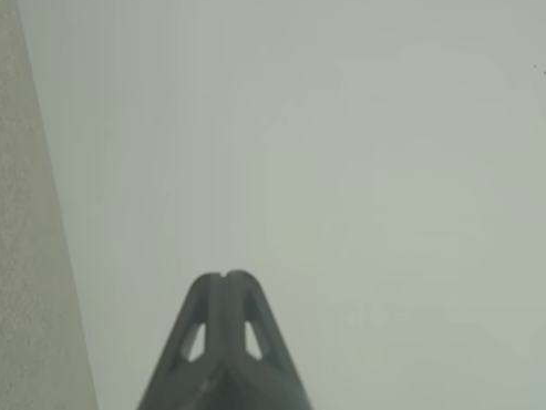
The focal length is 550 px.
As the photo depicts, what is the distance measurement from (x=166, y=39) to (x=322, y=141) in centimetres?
20.7

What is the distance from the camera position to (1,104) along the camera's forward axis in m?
0.305

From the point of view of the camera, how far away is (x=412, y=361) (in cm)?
81.5

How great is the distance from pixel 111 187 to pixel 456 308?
49.9cm

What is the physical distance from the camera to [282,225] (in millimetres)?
691

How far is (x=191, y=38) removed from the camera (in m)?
0.579

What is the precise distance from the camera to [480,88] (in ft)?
2.037

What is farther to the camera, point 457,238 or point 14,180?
point 457,238

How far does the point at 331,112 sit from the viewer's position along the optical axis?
625 millimetres

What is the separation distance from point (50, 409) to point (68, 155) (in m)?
0.348

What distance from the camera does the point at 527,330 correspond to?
790 mm

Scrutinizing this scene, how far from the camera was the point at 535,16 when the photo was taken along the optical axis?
58.8 centimetres

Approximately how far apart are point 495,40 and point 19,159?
49.7 centimetres

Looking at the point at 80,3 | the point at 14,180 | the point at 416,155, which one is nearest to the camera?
the point at 14,180

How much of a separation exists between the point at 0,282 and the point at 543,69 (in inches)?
22.90

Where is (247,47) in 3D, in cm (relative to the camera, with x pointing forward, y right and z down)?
(58.5, -2.8, -16.6)

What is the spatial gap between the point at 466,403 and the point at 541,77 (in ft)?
1.708

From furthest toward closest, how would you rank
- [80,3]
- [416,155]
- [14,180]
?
[416,155], [80,3], [14,180]

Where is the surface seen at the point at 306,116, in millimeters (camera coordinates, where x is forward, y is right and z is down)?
(625, 36, -99)

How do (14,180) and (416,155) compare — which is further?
(416,155)

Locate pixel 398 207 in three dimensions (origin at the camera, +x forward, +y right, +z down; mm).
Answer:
(686, 155, 4)

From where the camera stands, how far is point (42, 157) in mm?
368

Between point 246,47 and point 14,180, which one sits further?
point 246,47
